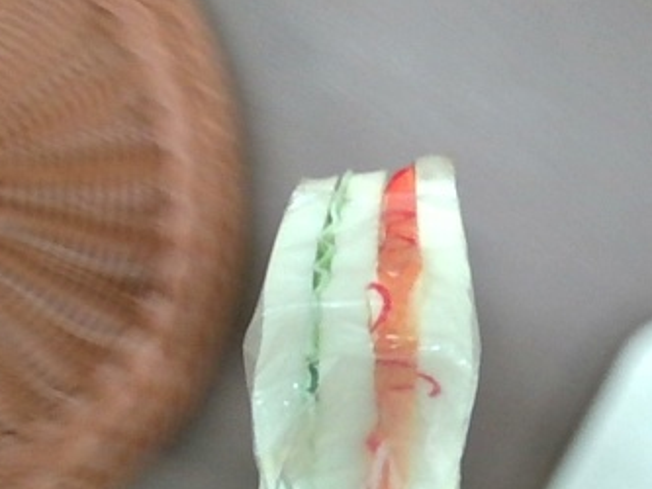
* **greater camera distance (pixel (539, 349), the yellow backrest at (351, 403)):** No yellow backrest in view.
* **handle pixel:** Handle not found.
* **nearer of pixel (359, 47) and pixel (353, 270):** pixel (353, 270)
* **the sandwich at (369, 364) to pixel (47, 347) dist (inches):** 8.1
